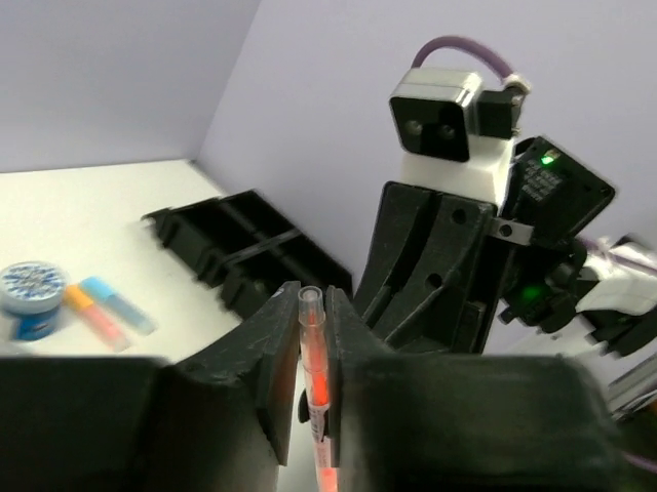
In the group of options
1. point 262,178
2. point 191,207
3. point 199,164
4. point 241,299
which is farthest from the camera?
point 199,164

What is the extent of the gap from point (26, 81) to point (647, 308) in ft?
2.804

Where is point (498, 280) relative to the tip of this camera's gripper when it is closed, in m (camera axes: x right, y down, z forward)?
(0.094, -0.001, 0.058)

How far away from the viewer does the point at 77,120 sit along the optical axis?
686 mm

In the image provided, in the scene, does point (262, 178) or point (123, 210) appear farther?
point (262, 178)

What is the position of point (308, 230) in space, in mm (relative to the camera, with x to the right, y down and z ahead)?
(-45, -44, 910)

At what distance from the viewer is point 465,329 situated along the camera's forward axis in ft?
0.667

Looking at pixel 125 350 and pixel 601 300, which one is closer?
pixel 601 300

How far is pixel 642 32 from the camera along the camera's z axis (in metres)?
0.567

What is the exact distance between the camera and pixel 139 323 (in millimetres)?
552

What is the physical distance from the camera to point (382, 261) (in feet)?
0.658

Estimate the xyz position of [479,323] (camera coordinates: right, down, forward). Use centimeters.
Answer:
(7.6, 3.7, 20.3)

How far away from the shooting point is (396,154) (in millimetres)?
777

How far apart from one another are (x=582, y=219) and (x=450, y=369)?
0.849 ft

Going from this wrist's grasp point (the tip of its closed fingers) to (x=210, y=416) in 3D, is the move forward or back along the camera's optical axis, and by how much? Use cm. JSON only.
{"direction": "back", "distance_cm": 10.0}

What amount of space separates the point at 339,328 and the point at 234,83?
0.917 metres

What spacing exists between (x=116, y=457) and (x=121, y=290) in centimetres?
62.5

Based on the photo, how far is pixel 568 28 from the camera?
60.5cm

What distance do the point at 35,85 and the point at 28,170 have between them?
0.154 m

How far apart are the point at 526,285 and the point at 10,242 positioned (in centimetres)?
64.0

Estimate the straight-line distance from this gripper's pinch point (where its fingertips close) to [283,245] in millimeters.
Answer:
618

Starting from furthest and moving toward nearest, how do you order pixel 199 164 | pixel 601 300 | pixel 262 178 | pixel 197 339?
pixel 199 164 → pixel 262 178 → pixel 197 339 → pixel 601 300

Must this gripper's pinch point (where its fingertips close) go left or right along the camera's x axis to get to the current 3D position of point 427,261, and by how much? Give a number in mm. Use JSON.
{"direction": "right", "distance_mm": 53}

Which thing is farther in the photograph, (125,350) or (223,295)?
(223,295)

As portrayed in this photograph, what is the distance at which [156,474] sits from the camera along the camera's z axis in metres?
0.038

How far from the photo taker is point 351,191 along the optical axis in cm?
83.9

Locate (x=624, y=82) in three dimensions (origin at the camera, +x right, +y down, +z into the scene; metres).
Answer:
(0.438, -0.248, 0.590)
